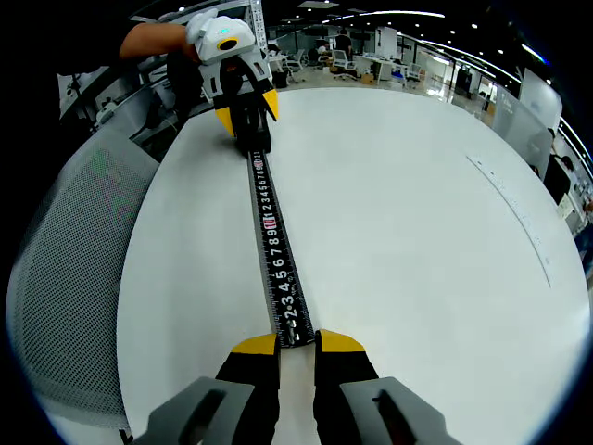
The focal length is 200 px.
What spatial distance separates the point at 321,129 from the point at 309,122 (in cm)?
3.6

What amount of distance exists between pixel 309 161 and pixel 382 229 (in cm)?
12.2

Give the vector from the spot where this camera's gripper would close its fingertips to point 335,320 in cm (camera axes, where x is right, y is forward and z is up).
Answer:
(2.3, 0.4, 0.2)

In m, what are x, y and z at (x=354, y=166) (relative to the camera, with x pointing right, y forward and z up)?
(0.068, 0.219, 0.085)

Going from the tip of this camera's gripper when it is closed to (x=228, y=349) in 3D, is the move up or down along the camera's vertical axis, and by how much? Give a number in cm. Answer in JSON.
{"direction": "down", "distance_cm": 2.1}

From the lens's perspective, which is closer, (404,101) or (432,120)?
(432,120)

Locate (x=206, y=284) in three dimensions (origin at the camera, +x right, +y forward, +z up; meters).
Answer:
(-0.079, 0.151, -0.041)

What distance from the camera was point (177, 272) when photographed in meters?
0.159

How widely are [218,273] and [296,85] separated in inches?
144.12

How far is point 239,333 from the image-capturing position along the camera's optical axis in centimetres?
12.8

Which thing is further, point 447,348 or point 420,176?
point 420,176

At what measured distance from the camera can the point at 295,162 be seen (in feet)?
0.756

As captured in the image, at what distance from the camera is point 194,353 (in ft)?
0.386

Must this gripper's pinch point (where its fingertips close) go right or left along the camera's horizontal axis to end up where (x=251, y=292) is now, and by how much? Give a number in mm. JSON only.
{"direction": "left", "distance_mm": 40}

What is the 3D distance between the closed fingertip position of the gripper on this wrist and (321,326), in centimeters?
1.2

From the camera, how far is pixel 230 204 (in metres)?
0.200

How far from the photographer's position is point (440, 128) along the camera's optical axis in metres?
0.300

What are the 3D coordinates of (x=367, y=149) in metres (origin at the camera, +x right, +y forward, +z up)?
(0.095, 0.240, 0.120)

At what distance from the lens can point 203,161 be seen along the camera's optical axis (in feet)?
0.845

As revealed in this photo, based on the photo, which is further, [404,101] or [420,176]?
[404,101]

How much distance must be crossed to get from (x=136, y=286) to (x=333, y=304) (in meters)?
0.198

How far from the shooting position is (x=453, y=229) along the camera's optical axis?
0.527ft

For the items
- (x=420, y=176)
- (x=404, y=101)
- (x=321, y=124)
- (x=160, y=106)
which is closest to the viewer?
(x=420, y=176)

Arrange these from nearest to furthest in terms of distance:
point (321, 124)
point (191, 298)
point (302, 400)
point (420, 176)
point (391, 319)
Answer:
point (302, 400)
point (391, 319)
point (191, 298)
point (420, 176)
point (321, 124)

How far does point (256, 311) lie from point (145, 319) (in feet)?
0.379

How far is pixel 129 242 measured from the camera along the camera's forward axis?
18.6 cm

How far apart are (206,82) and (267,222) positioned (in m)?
0.248
